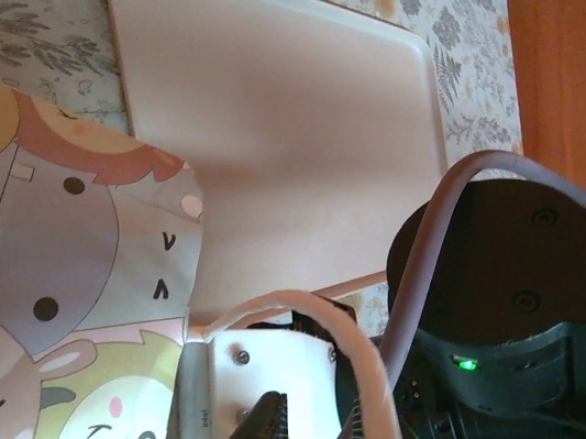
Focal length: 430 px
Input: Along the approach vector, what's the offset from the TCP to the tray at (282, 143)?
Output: That'd be 302 millimeters.
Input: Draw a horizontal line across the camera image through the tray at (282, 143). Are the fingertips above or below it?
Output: The fingertips appear below the tray at (282, 143) in the camera image.
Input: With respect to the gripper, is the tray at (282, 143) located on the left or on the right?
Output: Left, judging by the image.
